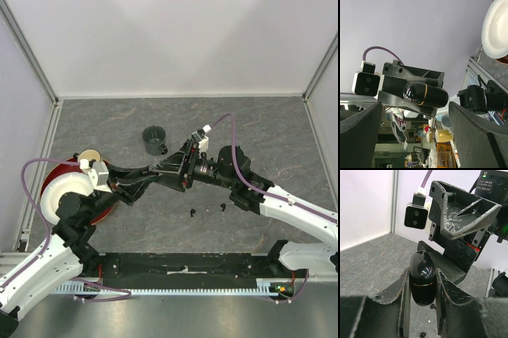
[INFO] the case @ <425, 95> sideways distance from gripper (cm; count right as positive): 0.9
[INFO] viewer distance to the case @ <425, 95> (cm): 12.9
